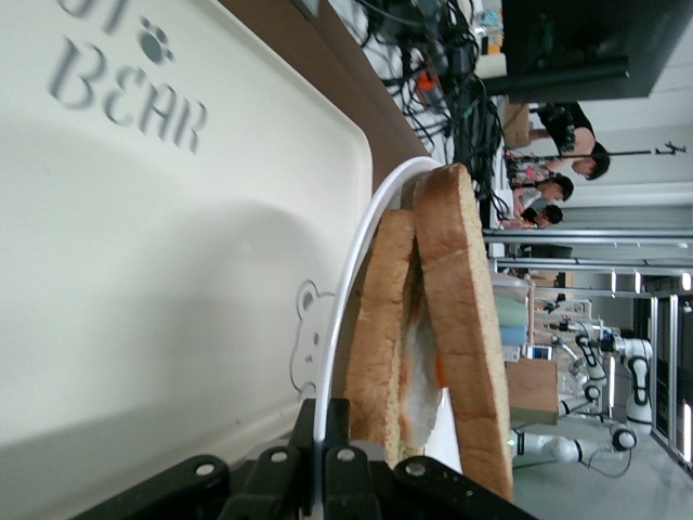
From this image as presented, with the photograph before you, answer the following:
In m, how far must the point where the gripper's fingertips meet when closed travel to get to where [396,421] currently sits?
0.029

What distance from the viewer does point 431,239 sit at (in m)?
0.154

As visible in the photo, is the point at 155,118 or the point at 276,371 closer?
the point at 155,118

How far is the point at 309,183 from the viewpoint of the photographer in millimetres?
349

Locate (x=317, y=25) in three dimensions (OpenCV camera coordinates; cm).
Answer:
(-2.8, -20.6, 35.9)

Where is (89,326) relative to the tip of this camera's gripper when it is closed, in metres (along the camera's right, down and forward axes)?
(-0.102, -0.036, 0.016)

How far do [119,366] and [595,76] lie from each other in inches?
37.49

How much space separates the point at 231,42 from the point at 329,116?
133 mm

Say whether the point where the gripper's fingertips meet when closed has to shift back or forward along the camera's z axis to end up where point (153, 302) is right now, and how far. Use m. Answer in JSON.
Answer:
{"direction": "forward", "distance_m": 0.045}

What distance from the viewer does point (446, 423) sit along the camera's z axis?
22.8 centimetres

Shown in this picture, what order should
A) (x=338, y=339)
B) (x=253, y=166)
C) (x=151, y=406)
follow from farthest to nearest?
(x=253, y=166) > (x=151, y=406) > (x=338, y=339)

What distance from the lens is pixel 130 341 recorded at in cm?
19.8

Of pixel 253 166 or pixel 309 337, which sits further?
pixel 309 337

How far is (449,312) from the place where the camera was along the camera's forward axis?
0.487ft

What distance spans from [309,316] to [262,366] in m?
0.070

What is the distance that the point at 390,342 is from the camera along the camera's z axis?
15.3 cm

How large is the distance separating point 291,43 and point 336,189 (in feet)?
0.419

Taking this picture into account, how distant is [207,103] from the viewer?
242 millimetres

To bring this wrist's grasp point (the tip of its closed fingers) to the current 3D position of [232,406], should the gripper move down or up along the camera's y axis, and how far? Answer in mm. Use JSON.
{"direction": "down", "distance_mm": 28}

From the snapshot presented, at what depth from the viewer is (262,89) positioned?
288 mm

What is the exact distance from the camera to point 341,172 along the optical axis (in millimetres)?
406

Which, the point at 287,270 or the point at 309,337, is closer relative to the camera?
the point at 287,270

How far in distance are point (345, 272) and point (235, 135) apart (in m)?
0.158

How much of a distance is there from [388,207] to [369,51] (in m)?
0.374

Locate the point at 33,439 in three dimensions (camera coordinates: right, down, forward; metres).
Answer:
(-0.122, 0.067, 0.160)

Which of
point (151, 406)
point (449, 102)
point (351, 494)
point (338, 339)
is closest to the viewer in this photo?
point (351, 494)

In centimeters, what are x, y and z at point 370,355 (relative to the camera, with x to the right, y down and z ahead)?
(0.8, 3.3, 15.3)
